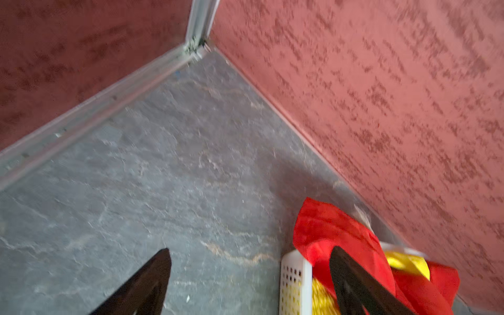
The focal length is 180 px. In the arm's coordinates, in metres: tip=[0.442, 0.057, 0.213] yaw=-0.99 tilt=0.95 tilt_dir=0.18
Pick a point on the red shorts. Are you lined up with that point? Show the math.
Red shorts: pixel (326, 229)
Where the gripper would land, going straight down: (182, 242)
Offset right in the picture ≈ 0.150 m
Offset up in the picture ≈ 0.015 m
Picture right, in the arm's axes = (cos(yaw), sin(yaw)) = (cos(-0.99), sin(-0.99)) = (0.549, -0.836)
Picture up, in the arm's axes = (-sin(yaw), cos(yaw)) = (0.836, 0.549)
Move = offset right · picture right + offset up · picture up = 0.150 · (0.549, -0.836) + 0.015 · (0.836, 0.549) = (0.095, -0.117) m
Goal = tip + move = (0.442, 0.057) + (0.095, -0.117) = (0.537, -0.060) m
Distance to move = √(0.095² + (-0.117)²) = 0.151 m
Lined up (within 0.02 m)? 0.151 ≥ 0.02, so no
